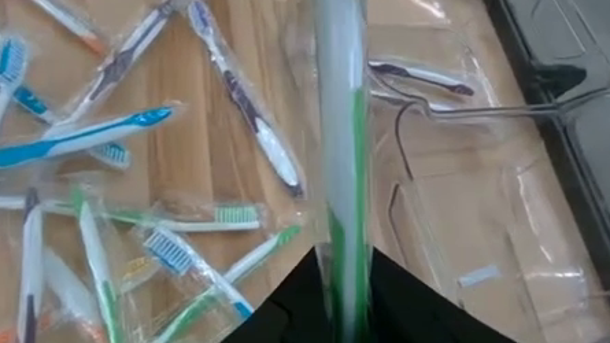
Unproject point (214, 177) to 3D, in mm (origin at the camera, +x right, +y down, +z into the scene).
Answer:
(-65, 5, 321)

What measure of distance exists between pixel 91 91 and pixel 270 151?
131mm

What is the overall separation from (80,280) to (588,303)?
416 mm

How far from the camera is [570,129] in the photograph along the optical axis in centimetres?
47.0

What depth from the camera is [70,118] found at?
290 millimetres

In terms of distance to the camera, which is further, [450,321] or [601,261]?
[601,261]

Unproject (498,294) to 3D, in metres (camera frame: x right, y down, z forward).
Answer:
(0.160, 0.102, 0.367)

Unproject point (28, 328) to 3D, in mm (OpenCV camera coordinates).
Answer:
(-148, 84, 233)

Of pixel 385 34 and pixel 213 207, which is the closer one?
pixel 213 207

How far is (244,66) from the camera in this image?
1.237 ft

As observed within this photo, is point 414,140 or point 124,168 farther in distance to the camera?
point 414,140

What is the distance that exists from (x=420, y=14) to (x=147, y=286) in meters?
0.40

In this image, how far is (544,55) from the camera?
505mm

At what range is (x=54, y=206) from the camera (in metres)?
0.27

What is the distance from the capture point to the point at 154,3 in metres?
0.37

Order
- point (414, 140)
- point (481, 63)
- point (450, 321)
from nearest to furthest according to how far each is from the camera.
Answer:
point (450, 321)
point (414, 140)
point (481, 63)

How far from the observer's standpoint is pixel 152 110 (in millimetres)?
302

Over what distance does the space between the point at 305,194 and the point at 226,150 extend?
6.7 centimetres

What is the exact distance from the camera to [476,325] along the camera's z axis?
6.6 cm

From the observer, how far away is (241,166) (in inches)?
13.14

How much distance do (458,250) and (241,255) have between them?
7.35 inches

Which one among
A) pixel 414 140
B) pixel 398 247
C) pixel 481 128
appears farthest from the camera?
pixel 481 128

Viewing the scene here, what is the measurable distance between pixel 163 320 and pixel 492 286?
0.26 metres
